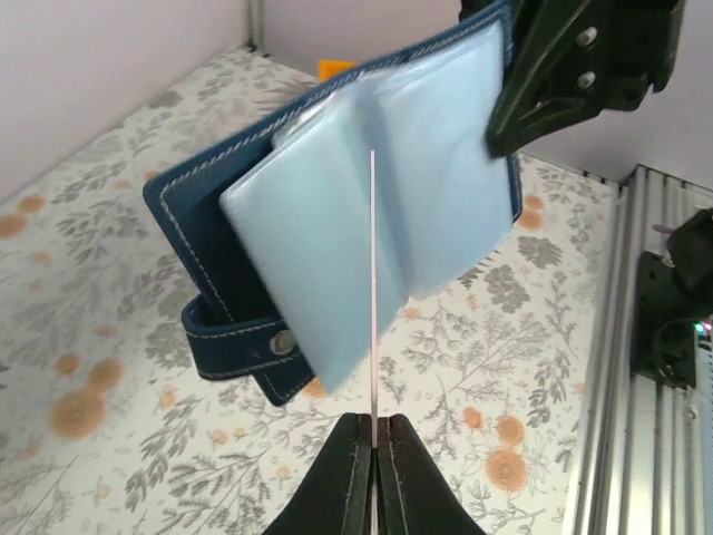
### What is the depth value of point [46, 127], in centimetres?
Approx. 59.8cm

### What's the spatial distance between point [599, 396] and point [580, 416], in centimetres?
Approx. 3.8cm

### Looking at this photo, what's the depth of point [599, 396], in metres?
Approx. 0.516m

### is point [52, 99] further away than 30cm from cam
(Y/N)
Y

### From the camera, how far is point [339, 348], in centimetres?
Approx. 18.4cm

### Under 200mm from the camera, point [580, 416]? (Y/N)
N

